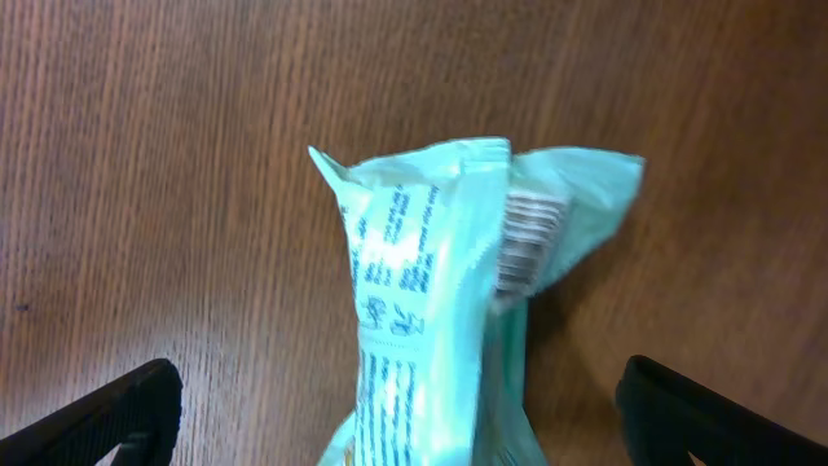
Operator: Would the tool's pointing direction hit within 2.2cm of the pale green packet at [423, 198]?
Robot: No
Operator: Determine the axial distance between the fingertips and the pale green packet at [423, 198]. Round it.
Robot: Something like 2cm.
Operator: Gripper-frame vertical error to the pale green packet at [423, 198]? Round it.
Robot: Move 4cm up.
